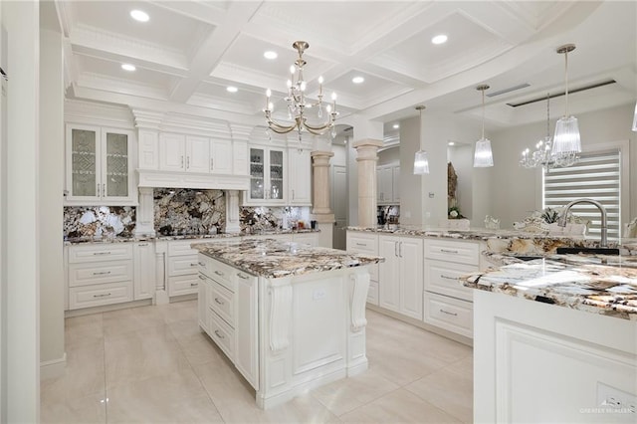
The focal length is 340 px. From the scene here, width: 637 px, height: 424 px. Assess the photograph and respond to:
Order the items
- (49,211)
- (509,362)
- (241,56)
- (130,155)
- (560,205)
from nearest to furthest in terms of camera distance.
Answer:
1. (509,362)
2. (49,211)
3. (241,56)
4. (130,155)
5. (560,205)

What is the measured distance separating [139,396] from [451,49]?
3.96 meters

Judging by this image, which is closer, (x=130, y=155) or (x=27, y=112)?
(x=27, y=112)

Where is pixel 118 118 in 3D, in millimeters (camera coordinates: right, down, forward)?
(-2624, -1224, 4457)

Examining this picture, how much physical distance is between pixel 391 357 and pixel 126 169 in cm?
403

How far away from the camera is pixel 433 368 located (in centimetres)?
258

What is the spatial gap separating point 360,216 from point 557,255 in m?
3.29

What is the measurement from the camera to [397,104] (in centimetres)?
446

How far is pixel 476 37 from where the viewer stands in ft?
10.3

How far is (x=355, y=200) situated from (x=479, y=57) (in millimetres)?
4284

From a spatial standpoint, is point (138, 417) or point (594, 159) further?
point (594, 159)

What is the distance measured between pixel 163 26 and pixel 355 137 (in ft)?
9.76

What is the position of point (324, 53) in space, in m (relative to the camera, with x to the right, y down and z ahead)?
(0.06, -1.51, 3.21)

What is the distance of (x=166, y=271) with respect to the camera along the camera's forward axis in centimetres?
443

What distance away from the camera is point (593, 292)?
40.6 inches

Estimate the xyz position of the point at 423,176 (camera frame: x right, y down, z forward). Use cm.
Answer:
(156, -53, 504)

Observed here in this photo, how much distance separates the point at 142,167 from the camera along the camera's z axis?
443 centimetres

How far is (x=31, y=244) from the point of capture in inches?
52.7

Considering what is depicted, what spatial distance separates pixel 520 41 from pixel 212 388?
3669 millimetres

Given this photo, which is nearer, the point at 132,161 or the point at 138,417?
the point at 138,417

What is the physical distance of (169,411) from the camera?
205 centimetres

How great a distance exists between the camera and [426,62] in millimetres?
3697

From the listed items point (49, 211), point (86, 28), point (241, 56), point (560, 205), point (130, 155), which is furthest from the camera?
point (560, 205)
